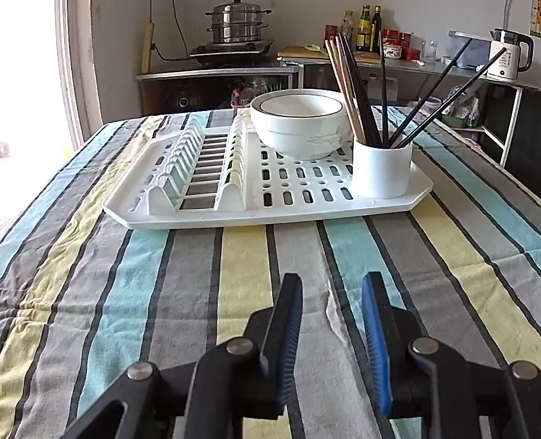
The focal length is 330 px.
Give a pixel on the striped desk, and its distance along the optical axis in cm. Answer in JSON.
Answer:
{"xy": [249, 269], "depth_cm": 29.0}

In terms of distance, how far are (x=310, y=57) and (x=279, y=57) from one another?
0.415 ft

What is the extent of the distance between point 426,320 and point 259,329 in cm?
18.4

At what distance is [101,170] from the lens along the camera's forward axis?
0.475m

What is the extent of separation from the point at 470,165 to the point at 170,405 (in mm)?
516

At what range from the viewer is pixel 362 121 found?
0.363 m

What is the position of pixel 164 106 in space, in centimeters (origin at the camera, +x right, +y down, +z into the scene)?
(-53.7, -53.6, 150.4)

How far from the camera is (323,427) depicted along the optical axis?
0.169 m

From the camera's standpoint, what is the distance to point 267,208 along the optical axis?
0.353 metres

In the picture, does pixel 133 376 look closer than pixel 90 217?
Yes

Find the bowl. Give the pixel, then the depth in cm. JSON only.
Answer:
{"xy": [300, 120], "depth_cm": 38.7}

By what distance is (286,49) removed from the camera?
1357 mm

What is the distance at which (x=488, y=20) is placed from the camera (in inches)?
49.60

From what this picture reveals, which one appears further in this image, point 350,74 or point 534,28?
point 534,28

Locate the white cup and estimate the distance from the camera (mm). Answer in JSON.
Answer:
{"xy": [382, 169], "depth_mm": 335}

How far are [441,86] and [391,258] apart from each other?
5.273 ft

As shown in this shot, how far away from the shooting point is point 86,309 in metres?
0.249

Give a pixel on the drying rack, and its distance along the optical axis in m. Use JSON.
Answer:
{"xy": [281, 199], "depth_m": 0.371}

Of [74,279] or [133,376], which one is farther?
[74,279]

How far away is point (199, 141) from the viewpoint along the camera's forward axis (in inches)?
20.55

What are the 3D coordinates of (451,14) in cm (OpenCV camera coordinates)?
(90.6, -108.2, 130.0)

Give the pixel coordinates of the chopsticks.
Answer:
[362,96]
